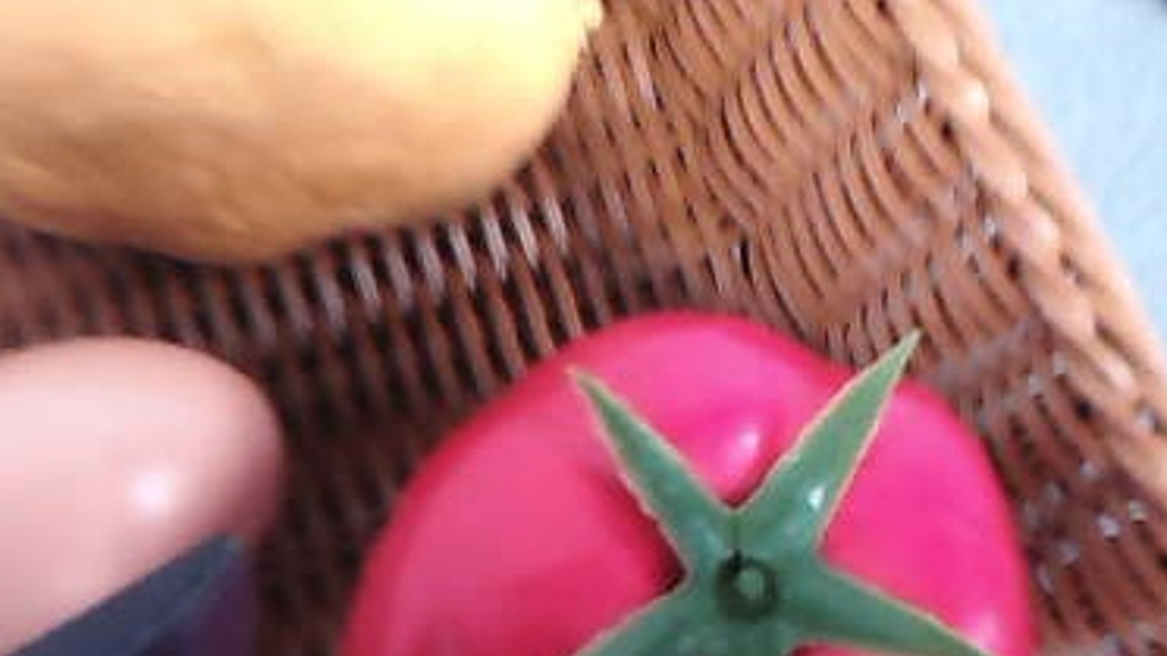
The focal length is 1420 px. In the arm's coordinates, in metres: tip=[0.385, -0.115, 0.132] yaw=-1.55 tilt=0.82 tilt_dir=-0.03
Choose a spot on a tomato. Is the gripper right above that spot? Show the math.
Tomato: pixel (682, 648)
Where the gripper would land: (748, 626)
Gap right in the picture ≈ -0.006 m
Gap up in the picture ≈ -0.003 m
Picture right, in the arm's axes = (cos(yaw), sin(yaw)) = (cos(-1.55), sin(-1.55)) = (0.021, -1.000)
Picture up, in the arm's axes = (-sin(yaw), cos(yaw)) = (1.000, 0.021)
Move = gap right × picture right + gap up × picture up = -0.006 × (0.021, -1.000) + (-0.003) × (1.000, 0.021) = (-0.003, 0.006) m
Target = tip + move = (0.385, -0.115) + (-0.003, 0.006) = (0.382, -0.109) m
Distance to move = √((-0.003)² + 0.006²) = 0.007 m
Lined up (within 0.02 m)? 0.007 < 0.02, so yes
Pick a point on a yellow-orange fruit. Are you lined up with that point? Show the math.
Yellow-orange fruit: pixel (211, 14)
Where the gripper would land: (748, 626)
Gap right in the picture ≈ -0.068 m
Gap up in the picture ≈ 0.077 m
Picture right, in the arm's axes = (cos(yaw), sin(yaw)) = (cos(-1.55), sin(-1.55)) = (0.021, -1.000)
Picture up, in the arm's axes = (-sin(yaw), cos(yaw)) = (1.000, 0.021)
Move = gap right × picture right + gap up × picture up = -0.068 × (0.021, -1.000) + 0.077 × (1.000, 0.021) = (0.076, 0.070) m
Target = tip + move = (0.385, -0.115) + (0.076, 0.070) = (0.461, -0.045) m
Distance to move = √(0.076² + 0.070²) = 0.103 m
Lined up (within 0.02 m)? 0.103 ≥ 0.02, so no
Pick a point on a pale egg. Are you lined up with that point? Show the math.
Pale egg: pixel (17, 510)
Where the gripper would land: (748, 626)
Gap right in the picture ≈ -0.089 m
Gap up in the picture ≈ 0.019 m
Picture right, in the arm's axes = (cos(yaw), sin(yaw)) = (cos(-1.55), sin(-1.55)) = (0.021, -1.000)
Picture up, in the arm's axes = (-sin(yaw), cos(yaw)) = (1.000, 0.021)
Move = gap right × picture right + gap up × picture up = -0.089 × (0.021, -1.000) + 0.019 × (1.000, 0.021) = (0.017, 0.089) m
Target = tip + move = (0.385, -0.115) + (0.017, 0.089) = (0.402, -0.026) m
Distance to move = √(0.017² + 0.089²) = 0.091 m
Lined up (within 0.02 m)? 0.091 ≥ 0.02, so no
